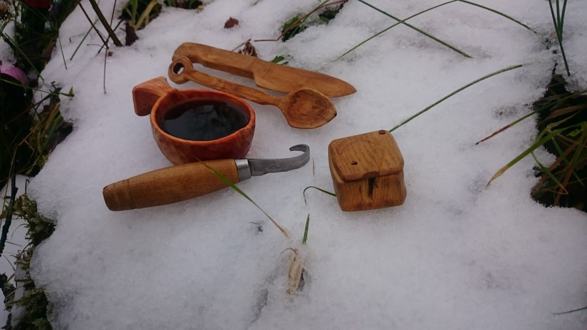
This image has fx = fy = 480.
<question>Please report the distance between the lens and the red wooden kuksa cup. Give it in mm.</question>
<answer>about 388 mm</answer>
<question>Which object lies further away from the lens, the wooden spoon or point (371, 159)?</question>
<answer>the wooden spoon</answer>
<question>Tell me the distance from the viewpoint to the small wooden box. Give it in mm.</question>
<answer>about 364 mm</answer>
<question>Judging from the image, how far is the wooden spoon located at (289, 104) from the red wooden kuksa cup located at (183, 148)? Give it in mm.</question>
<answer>about 116 mm</answer>
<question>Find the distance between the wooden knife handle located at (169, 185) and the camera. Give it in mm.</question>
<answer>about 381 mm</answer>
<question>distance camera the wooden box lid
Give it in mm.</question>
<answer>about 376 mm</answer>
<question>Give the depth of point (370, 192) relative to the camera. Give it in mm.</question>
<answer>about 375 mm</answer>
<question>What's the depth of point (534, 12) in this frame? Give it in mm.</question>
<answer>about 485 mm</answer>
